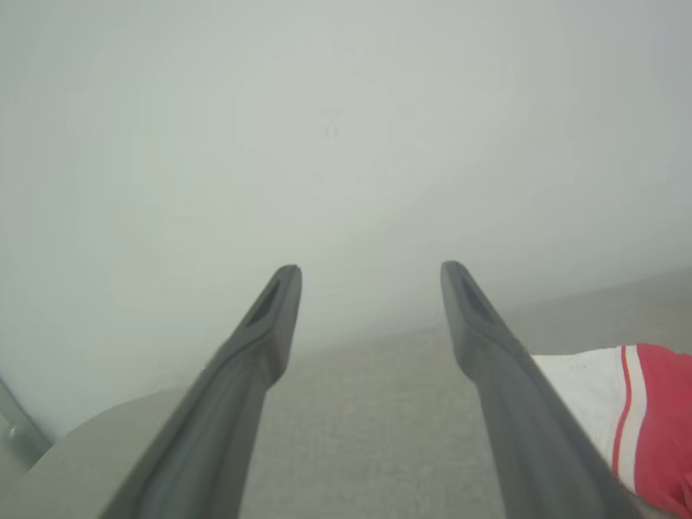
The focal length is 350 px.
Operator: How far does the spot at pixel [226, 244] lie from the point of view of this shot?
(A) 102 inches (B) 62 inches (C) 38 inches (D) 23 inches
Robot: (D)
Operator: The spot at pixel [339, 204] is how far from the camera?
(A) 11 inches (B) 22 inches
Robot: (B)
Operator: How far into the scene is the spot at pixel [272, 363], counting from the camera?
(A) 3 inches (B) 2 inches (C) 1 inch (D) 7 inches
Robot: (A)
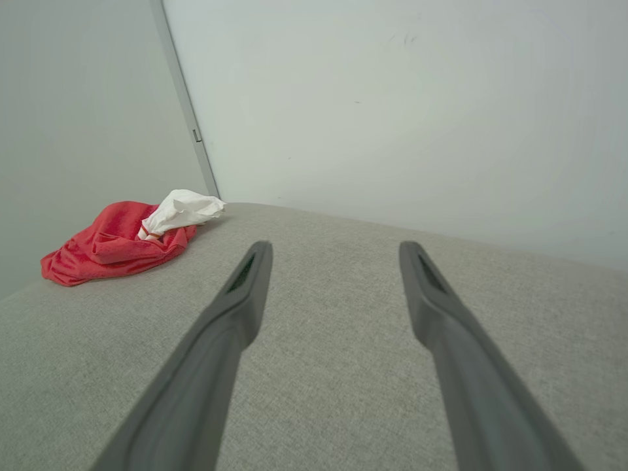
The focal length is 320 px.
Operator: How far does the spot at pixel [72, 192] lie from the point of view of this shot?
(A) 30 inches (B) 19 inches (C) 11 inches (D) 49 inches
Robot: (A)
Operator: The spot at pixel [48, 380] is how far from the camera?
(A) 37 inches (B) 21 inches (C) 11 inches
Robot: (C)
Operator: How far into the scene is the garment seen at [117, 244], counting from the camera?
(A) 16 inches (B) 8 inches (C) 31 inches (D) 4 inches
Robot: (A)
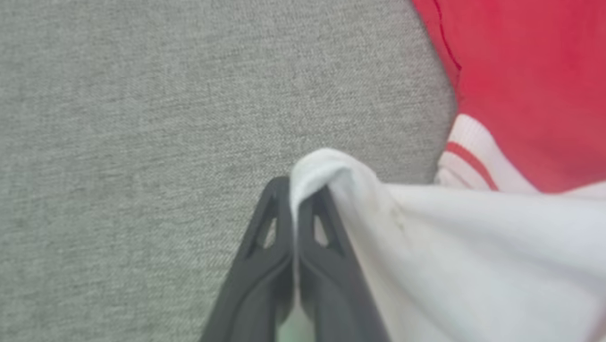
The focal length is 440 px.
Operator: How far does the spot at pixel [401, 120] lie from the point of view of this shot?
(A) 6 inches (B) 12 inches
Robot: (A)
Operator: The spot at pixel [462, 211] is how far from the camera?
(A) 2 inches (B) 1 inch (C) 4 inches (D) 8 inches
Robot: (C)
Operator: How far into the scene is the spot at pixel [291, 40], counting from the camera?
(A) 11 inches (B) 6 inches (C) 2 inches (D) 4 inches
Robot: (B)
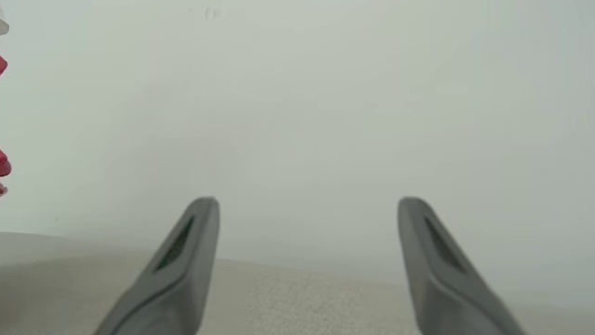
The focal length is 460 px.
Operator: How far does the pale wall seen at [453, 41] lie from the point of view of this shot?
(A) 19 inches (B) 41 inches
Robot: (A)
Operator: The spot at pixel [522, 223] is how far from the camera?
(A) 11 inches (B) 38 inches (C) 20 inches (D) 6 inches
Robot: (C)
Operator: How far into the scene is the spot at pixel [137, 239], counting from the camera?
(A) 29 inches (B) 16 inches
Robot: (A)
